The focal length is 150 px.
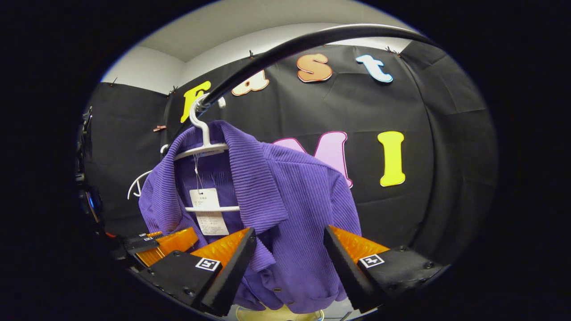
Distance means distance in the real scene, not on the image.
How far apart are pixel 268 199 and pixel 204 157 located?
0.388ft

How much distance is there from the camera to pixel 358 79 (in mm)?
559

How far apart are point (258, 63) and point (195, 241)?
0.897 feet

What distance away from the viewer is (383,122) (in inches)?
21.38

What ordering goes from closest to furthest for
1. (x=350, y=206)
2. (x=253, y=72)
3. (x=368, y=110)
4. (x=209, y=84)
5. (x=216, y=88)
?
1. (x=253, y=72)
2. (x=216, y=88)
3. (x=350, y=206)
4. (x=368, y=110)
5. (x=209, y=84)

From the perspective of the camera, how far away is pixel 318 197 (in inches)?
7.09

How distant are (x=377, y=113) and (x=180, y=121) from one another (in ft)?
3.963

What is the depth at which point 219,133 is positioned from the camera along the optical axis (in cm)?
17.9

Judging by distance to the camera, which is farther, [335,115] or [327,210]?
[335,115]

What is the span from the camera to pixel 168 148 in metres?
0.382

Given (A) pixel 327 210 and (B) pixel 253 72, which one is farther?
(A) pixel 327 210

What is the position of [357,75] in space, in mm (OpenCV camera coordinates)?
(389, -550, 557)

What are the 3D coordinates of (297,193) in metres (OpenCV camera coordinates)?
(0.014, 0.044, 0.181)

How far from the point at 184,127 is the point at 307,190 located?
0.926 feet

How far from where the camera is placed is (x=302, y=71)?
2.034 ft

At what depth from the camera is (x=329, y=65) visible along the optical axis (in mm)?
588

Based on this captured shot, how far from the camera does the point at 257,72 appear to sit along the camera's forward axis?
0.118 metres
